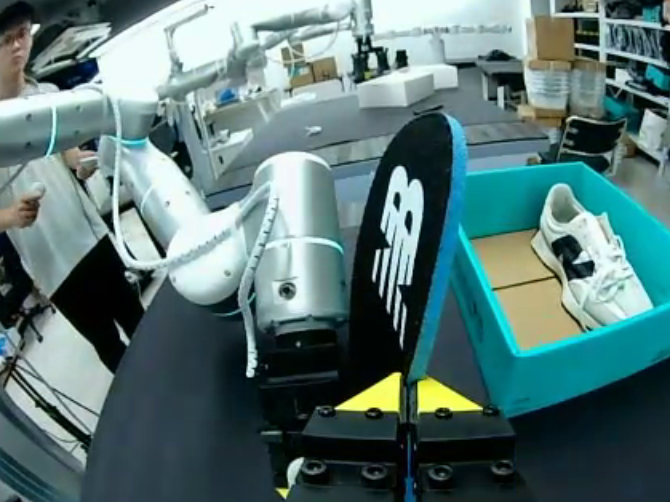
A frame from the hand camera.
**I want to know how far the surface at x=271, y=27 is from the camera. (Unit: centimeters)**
114.5 cm

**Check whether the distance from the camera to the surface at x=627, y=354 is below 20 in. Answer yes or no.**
Yes

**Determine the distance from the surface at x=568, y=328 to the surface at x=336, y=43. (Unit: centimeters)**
421.4 cm

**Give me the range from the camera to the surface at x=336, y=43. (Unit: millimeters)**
3615 mm

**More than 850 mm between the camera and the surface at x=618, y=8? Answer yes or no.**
Yes

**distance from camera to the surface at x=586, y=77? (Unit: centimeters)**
177.1 cm

